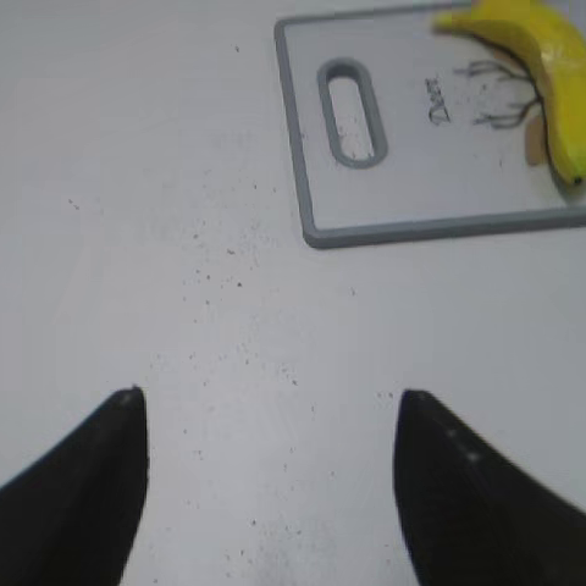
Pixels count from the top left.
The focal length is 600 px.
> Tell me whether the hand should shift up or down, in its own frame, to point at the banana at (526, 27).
It's up.
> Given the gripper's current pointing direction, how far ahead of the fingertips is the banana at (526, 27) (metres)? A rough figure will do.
Estimated 0.37 m.
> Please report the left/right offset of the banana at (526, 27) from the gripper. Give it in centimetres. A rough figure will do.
19 cm to the right, roughly.
